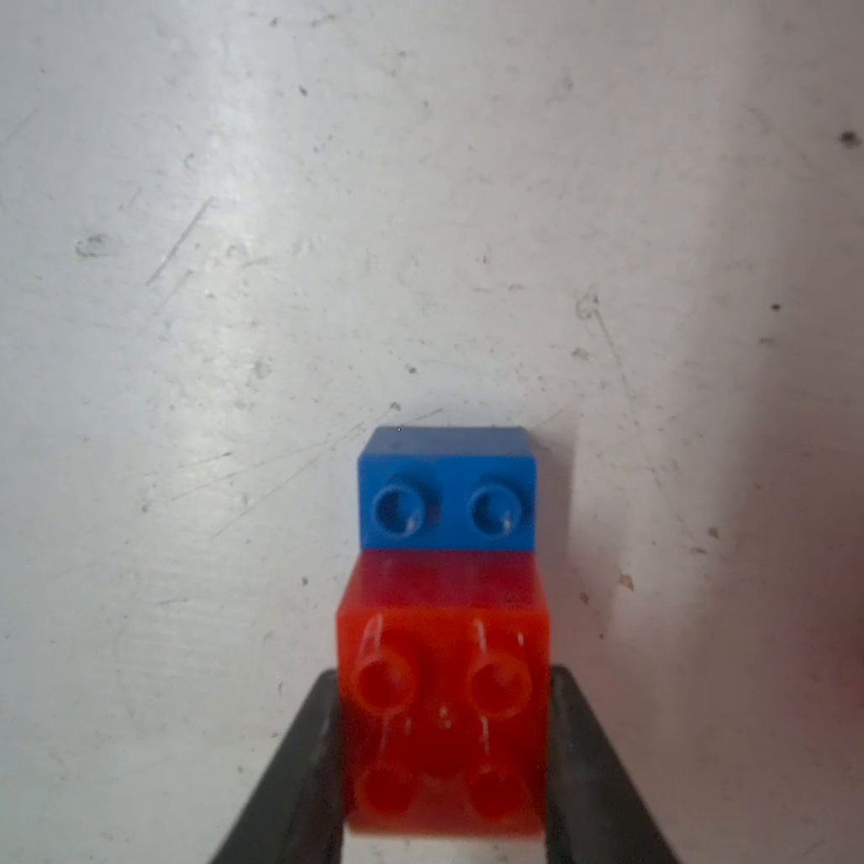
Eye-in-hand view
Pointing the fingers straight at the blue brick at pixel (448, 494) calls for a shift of 0.001 m to the left and 0.026 m up.
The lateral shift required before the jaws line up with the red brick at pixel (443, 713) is 0.002 m to the left.
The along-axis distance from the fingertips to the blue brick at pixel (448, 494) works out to 0.018 m.
